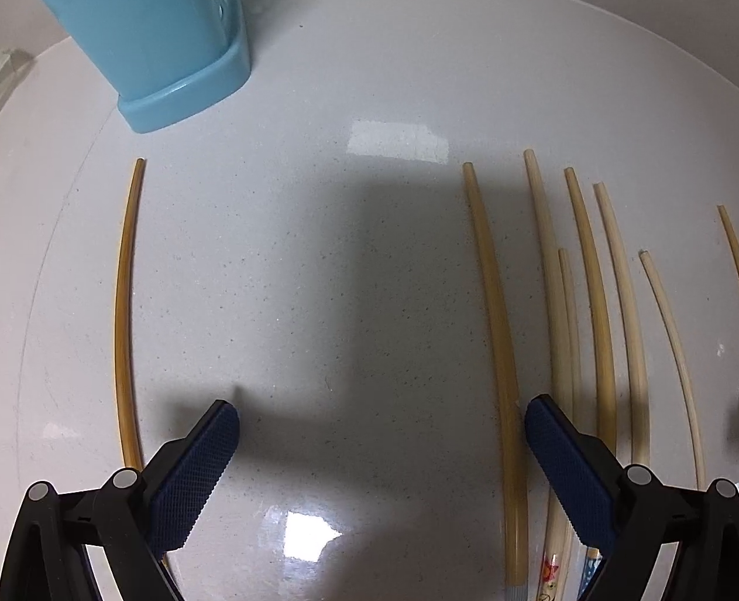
Say how far point column 652, row 355 is from point column 199, row 413. Answer in cm. Number only. 18.0
Say the depth of point column 380, row 44. Answer in cm. Number only. 16.2
What's the distance between point column 461, row 402 and point column 380, row 44? Answer in cm. Number only. 18.3
is point column 349, row 113 behind point column 461, row 402 depth-wise
(yes/no) yes
